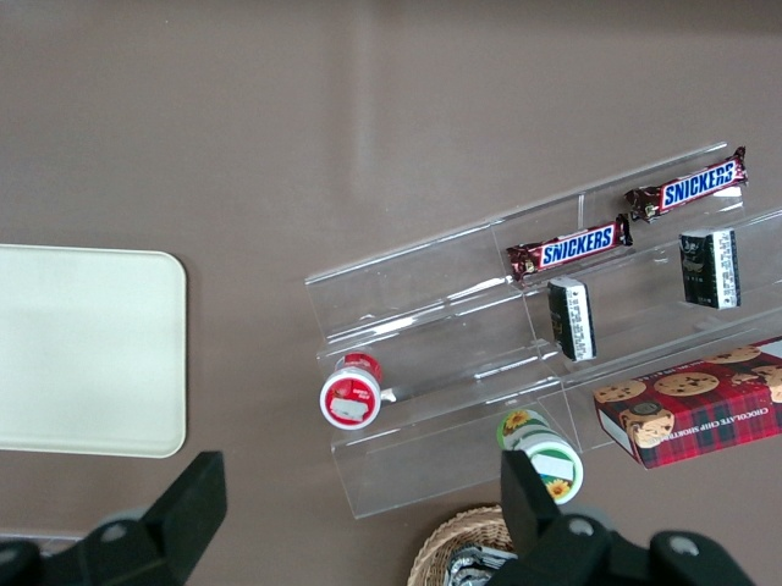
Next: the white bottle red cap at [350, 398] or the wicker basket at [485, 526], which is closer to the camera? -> the white bottle red cap
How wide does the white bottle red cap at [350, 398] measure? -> 5.2 centimeters
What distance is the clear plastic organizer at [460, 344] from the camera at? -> 58.8 centimeters
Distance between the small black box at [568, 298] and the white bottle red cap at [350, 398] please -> 21.7 centimeters
